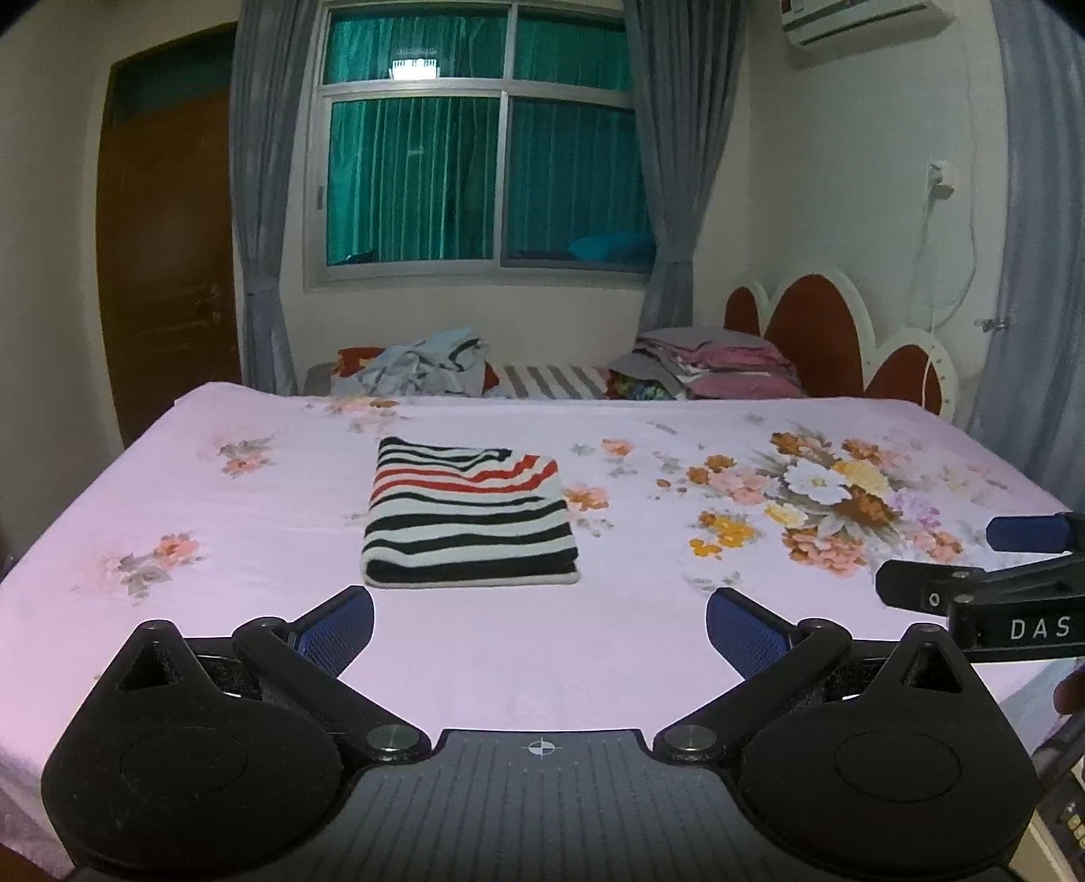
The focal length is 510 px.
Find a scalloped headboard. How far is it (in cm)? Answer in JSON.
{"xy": [835, 340], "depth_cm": 160.4}
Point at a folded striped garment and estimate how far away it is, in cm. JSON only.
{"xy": [472, 520], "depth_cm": 52.6}
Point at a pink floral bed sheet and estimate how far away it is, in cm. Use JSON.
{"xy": [272, 516], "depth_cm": 55.4}
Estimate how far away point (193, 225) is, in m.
1.690
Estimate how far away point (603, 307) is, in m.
2.303
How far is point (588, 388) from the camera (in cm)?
204.8
